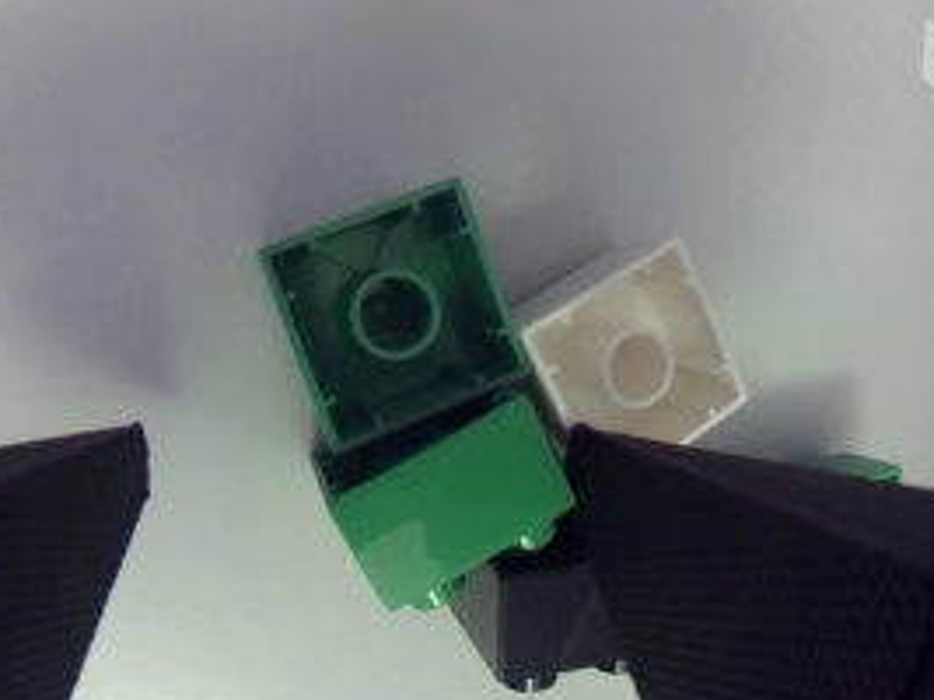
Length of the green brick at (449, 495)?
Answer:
It's about 32 mm long.
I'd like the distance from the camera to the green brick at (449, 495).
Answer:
That's 105 mm.
